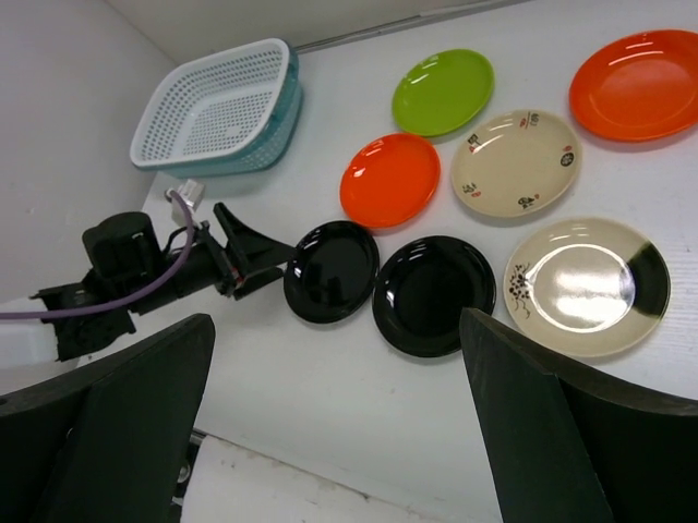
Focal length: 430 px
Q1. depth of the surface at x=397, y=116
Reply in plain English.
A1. Measured from the camera, the surface at x=397, y=116 is 63.6 cm away.

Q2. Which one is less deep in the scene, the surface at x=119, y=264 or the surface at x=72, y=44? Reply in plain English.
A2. Of the surface at x=119, y=264 and the surface at x=72, y=44, the camera is closer to the surface at x=119, y=264.

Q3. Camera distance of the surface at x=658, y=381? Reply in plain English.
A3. The surface at x=658, y=381 appears at a camera distance of 38.7 cm.

